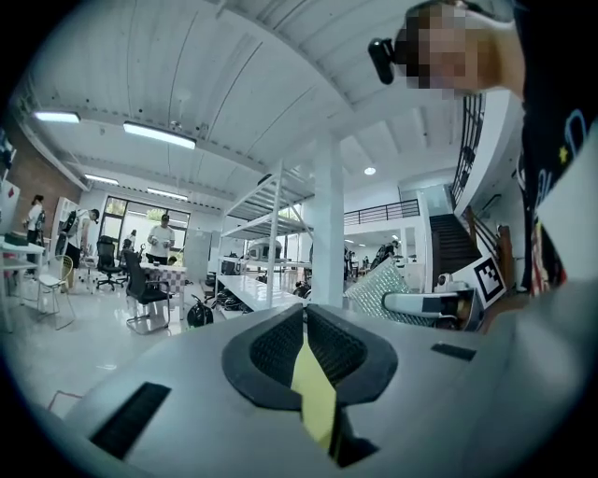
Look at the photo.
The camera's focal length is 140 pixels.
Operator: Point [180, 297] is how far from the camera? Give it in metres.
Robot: 1.79 m
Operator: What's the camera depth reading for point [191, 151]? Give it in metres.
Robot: 2.13 m
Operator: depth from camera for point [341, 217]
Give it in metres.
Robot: 1.45 m
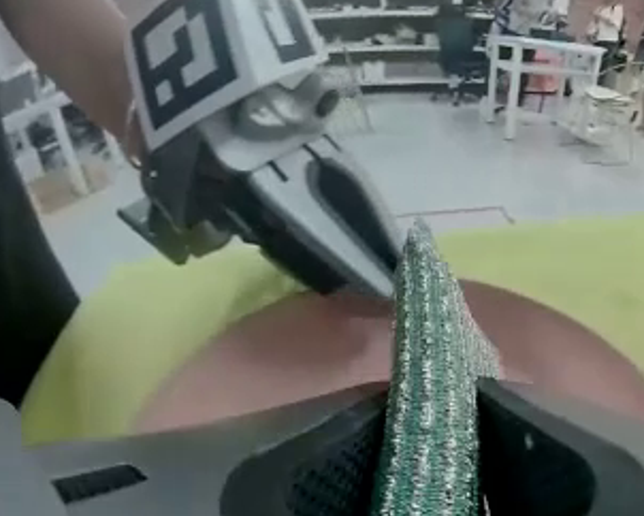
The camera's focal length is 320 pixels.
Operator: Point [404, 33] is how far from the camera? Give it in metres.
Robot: 3.28 m
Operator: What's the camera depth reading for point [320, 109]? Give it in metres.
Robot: 0.18 m
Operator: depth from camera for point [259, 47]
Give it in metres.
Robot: 0.12 m
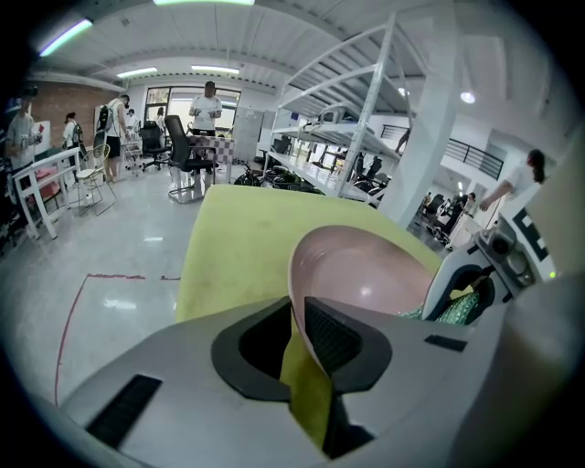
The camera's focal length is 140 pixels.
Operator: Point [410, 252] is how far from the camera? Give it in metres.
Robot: 0.32 m
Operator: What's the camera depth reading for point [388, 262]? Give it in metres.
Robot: 0.17 m
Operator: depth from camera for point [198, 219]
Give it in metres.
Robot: 0.20 m
